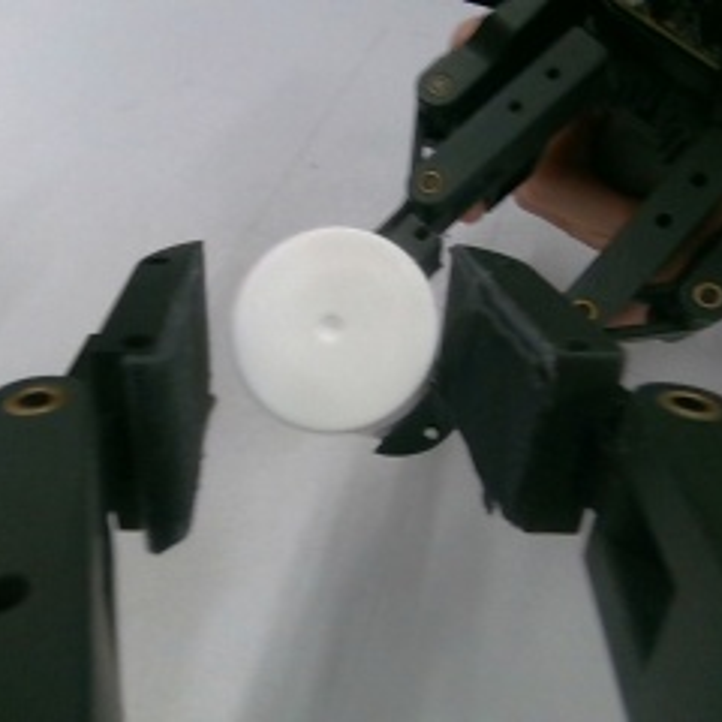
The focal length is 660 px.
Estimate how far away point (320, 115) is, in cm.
31.5
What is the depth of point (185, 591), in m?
0.179
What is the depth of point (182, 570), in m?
0.182
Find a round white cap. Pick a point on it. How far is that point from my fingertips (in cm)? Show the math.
Where the fingertips would meet: pixel (311, 332), depth ≈ 10.8 cm
Round white cap: pixel (338, 323), depth ≈ 9.7 cm
Ahead = object depth − fingertip depth = 9.7 − 10.8 = -1.1 cm
Right of the fingertips ≈ 0.4 cm
Down from the fingertips ≈ -0.1 cm
Total distance = √(ahead² + right² + down²) = √((-1.1)² + 0.4² + (-0.1)²) = 1.2 cm
